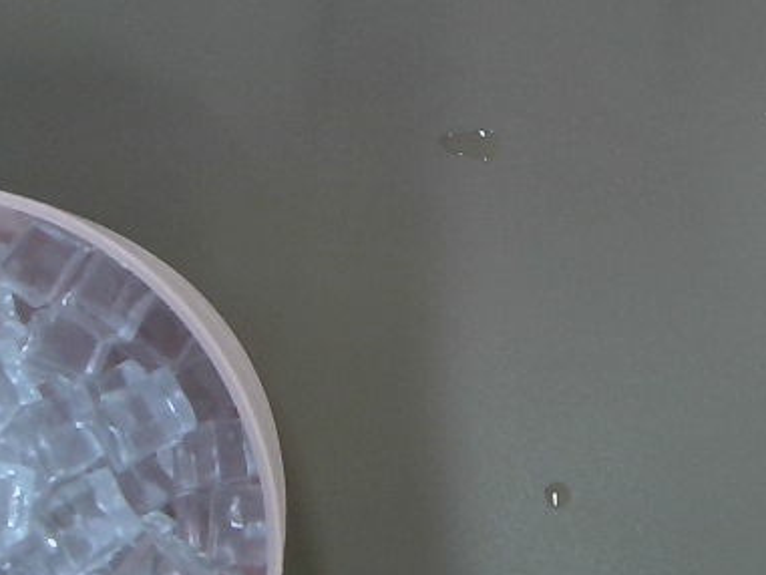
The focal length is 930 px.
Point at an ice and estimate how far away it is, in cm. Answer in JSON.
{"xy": [39, 268], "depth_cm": 29.4}
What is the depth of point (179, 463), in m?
0.299
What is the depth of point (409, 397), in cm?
34.9
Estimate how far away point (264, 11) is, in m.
0.349
